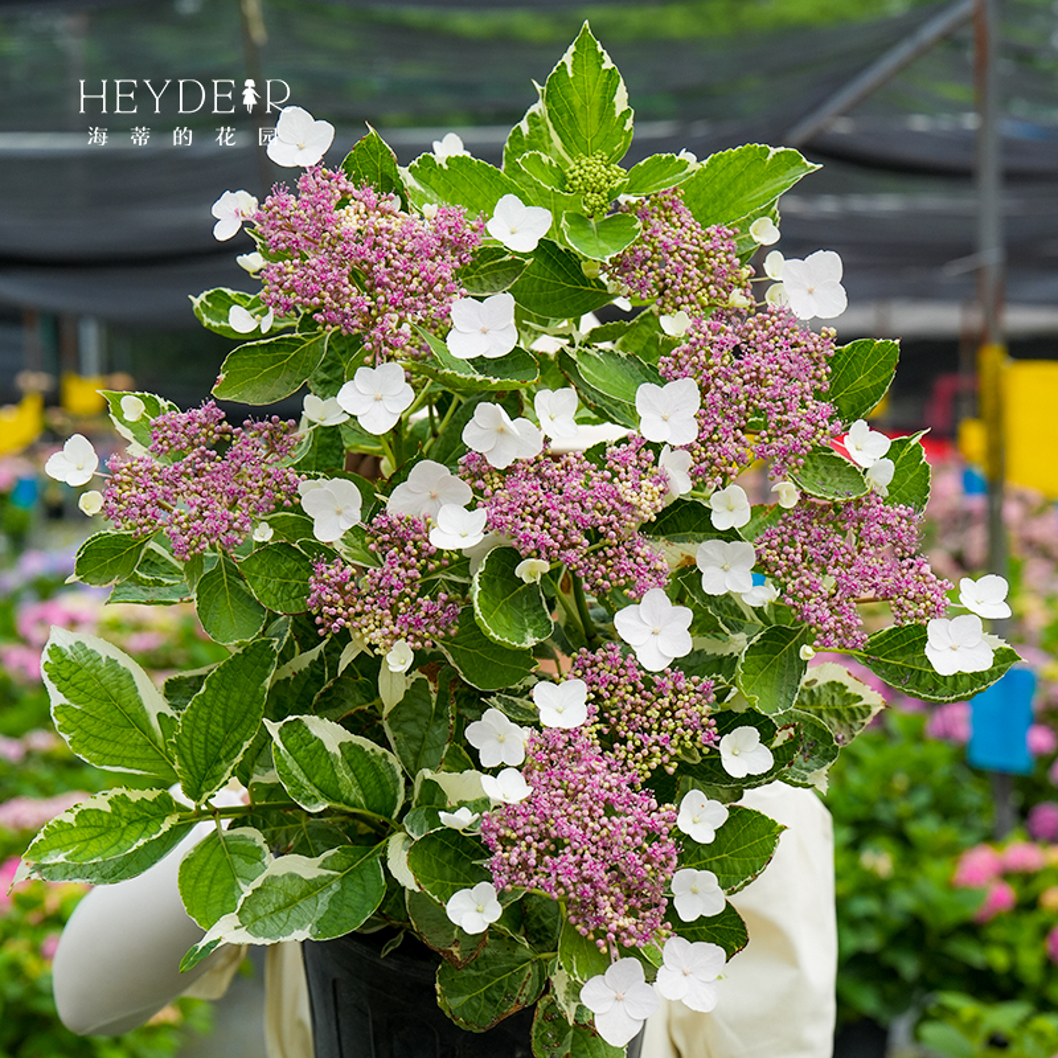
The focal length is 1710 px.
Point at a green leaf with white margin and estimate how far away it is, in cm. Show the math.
Location: (107, 837)
Edges: (27, 864), (184, 812)
Apparent span = √((184 − 27)² + (864 − 812)²) = 165 px
True span ≈ 8.9 cm
Distance from the camera = focal length × true span / apparent span = 1710 × 8.9 / 165 = 92.2 cm
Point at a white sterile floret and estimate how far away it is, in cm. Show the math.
Location: (620, 1001)
Edges: (612, 1046), (626, 959)
Apparent span = √((626 − 612)² + (1046 − 959)²) = 88 px
True span ≈ 4.5 cm
Distance from the camera = focal length × true span / apparent span = 1710 × 4.5 / 88 = 87.4 cm
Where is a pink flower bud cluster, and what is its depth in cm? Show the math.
Location: (361, 262)
Edges: (258, 228), (462, 291)
Apparent span = √((462 − 258)² + (291 − 228)²) = 214 px
True span ≈ 11.4 cm
Distance from the camera = focal length × true span / apparent span = 1710 × 11.4 / 214 = 91.1 cm
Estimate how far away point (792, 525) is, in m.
0.947
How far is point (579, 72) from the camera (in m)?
0.990
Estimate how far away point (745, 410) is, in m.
0.920
